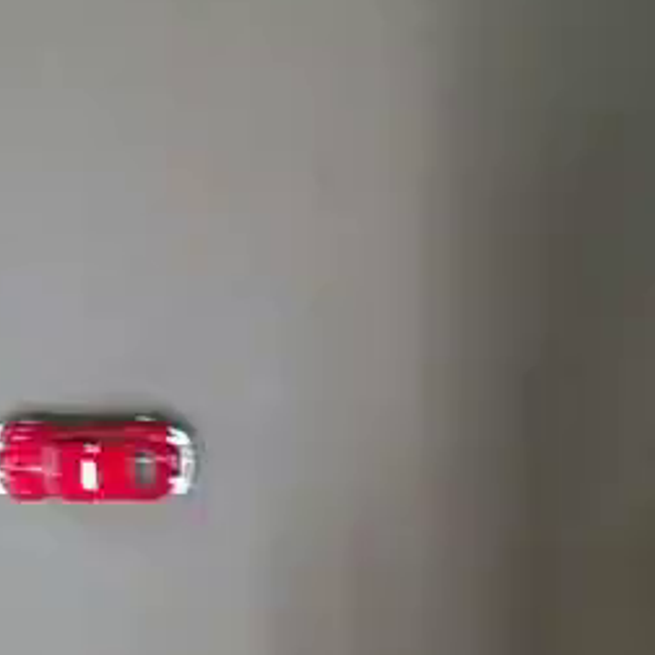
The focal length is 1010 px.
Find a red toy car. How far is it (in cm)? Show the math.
Position in the image: (68, 461)
Opposite edges: (88, 422), (88, 500)
Apparent size = 500 − 422 = 78 px
Real size ≈ 4.4 cm
Distance = focal length × real size ÷ apparent size = 1010 × 4.4 ÷ 78 = 57.0 cm
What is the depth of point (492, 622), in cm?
60.4
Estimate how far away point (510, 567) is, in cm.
59.8
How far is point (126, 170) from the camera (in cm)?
56.7
